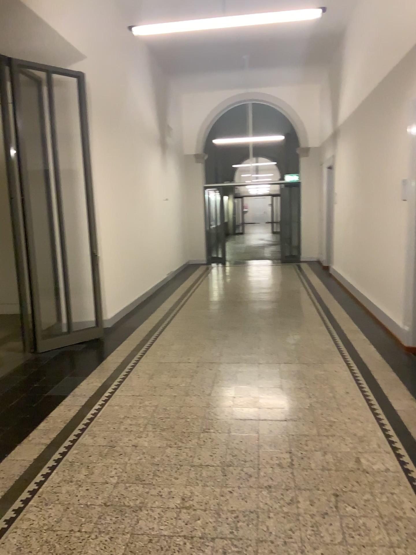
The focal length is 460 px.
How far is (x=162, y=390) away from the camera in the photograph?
3867 millimetres

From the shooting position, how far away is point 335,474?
2590 millimetres

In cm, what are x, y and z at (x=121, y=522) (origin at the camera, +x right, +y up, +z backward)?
(-42, -124, -227)

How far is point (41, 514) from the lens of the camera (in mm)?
2359

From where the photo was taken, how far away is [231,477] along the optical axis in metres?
2.60

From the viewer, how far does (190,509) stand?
7.68ft

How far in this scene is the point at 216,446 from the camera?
116 inches

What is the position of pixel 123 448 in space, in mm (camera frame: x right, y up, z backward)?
(-537, -1138, -2951)

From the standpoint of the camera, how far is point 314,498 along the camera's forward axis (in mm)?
2383

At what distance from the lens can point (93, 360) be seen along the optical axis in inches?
185

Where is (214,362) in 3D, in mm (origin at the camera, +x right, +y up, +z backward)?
(73, -891, -4520)

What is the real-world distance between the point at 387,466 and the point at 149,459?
1.41m

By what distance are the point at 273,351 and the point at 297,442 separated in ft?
6.06

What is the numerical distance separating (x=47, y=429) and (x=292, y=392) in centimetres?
189

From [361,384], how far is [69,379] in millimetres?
2571

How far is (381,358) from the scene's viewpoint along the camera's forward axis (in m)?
4.42
